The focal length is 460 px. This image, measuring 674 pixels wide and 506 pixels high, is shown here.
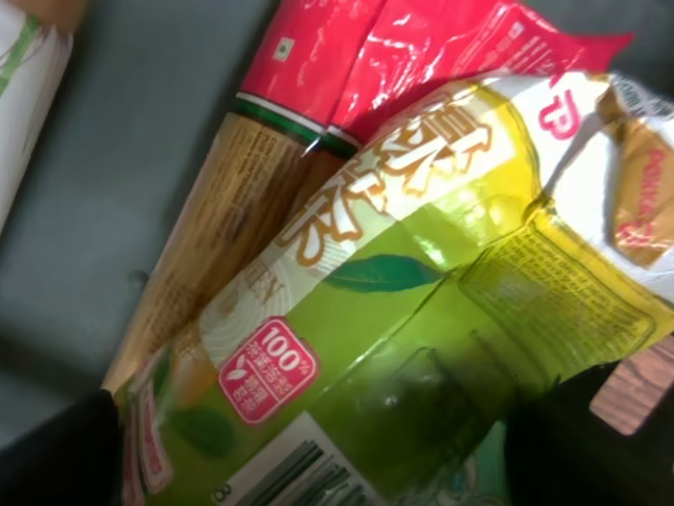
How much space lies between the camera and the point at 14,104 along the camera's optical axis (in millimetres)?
99

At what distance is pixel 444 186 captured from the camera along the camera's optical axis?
76 millimetres

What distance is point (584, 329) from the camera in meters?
0.079

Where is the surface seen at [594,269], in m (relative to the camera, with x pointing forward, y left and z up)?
(0.078, -0.042, -0.003)

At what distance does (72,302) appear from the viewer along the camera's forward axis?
14.1 centimetres

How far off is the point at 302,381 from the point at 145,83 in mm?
105

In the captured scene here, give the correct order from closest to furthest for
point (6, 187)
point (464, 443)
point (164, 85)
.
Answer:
point (464, 443) → point (6, 187) → point (164, 85)

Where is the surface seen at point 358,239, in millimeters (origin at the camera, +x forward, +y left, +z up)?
(75, -3, 2)

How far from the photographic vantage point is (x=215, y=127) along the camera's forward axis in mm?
136

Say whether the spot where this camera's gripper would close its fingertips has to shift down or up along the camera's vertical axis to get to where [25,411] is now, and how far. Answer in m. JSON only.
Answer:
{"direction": "down", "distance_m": 0.020}

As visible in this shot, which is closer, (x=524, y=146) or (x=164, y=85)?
(x=524, y=146)

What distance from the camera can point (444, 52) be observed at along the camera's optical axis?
0.106m

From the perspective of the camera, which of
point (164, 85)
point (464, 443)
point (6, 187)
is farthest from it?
point (164, 85)

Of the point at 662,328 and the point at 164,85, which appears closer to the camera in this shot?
the point at 662,328

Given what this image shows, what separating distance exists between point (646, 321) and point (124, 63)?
141 millimetres

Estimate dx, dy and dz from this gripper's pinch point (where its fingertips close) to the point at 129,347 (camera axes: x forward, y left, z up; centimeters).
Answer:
(2.9, 5.0, 0.7)

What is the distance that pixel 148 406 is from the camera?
8.0 centimetres

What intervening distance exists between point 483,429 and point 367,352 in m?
0.025

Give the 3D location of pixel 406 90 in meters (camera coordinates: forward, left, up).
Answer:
(0.106, -0.016, 0.037)

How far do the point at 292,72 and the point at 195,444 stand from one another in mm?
82

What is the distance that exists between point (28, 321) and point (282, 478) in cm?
11.5

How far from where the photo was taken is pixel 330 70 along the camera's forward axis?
0.345 ft

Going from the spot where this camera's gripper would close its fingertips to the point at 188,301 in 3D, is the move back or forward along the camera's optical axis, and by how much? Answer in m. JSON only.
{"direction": "forward", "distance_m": 0.022}

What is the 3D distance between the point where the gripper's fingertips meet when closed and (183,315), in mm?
43

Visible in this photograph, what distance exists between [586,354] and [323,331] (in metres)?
0.045

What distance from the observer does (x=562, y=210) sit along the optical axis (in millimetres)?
79
